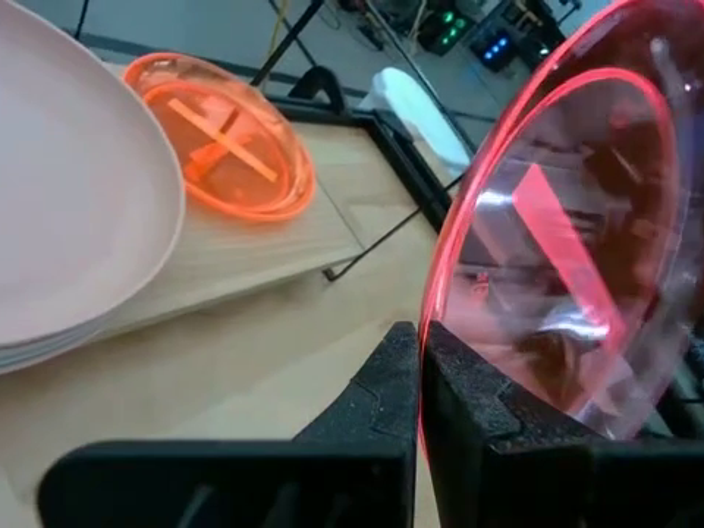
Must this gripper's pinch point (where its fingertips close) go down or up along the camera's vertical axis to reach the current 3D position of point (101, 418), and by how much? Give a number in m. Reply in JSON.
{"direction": "down", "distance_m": 0.062}

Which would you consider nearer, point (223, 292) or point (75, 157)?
point (75, 157)

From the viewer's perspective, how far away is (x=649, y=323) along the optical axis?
0.18m

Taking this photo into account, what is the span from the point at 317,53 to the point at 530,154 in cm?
311.2

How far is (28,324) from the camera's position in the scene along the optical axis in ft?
0.56

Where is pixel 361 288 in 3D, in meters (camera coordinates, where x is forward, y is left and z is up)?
(0.473, -0.010, -0.024)

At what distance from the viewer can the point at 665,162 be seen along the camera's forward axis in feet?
0.54

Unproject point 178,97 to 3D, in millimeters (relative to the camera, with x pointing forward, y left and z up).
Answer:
(362, 130, 125)

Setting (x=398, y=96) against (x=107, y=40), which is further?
(x=107, y=40)

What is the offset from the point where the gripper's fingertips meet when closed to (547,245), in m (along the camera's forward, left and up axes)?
(0.043, -0.048, 0.026)

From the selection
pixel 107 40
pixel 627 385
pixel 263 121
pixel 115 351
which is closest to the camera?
pixel 627 385

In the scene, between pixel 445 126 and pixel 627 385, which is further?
pixel 445 126

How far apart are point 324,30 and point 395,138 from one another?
116.04 inches

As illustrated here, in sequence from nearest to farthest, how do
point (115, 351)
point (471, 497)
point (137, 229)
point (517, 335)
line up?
point (471, 497) → point (517, 335) → point (137, 229) → point (115, 351)

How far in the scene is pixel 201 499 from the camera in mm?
36

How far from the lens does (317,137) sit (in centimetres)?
58.1

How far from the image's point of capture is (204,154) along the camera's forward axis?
35.4 centimetres

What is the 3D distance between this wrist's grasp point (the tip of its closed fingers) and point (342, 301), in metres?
0.34

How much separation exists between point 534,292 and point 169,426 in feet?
0.73

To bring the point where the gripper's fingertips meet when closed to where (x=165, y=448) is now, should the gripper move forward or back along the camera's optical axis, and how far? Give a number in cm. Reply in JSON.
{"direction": "back", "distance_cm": 7.3}

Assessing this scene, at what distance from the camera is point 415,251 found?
58.3cm

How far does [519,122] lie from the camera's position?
12.5 centimetres

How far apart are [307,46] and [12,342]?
10.179ft

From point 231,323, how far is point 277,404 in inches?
2.63

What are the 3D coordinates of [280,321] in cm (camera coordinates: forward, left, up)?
(37.9, 5.6, -4.6)

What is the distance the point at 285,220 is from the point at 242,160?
0.06 meters

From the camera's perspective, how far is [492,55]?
16.742ft
